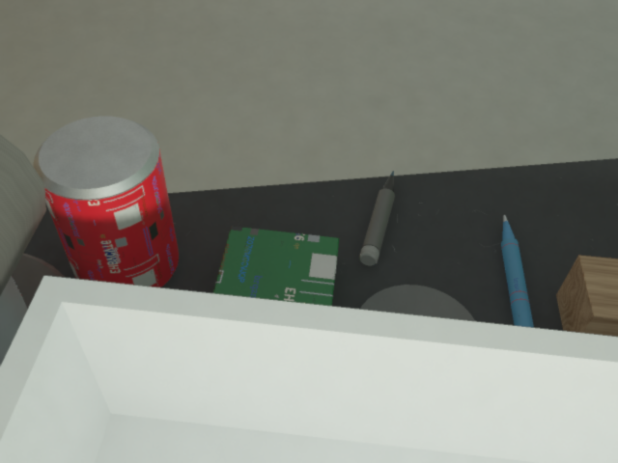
How far does the camera sit from the marker located at x=378, y=224? Roughly is fine. -> 0.48 m
Estimate depth: the spot at pixel x=253, y=293. Roughly is fine. -> 0.42 m
Nearer to camera: the can located at x=109, y=201, or the spot at pixel x=52, y=423? -> the spot at pixel x=52, y=423
I need to know which of the spot at pixel x=182, y=333 and the spot at pixel x=98, y=142 is farther from the camera. -> the spot at pixel x=98, y=142
Farther one, the spot at pixel x=304, y=418 or the spot at pixel x=149, y=25? -> the spot at pixel x=149, y=25
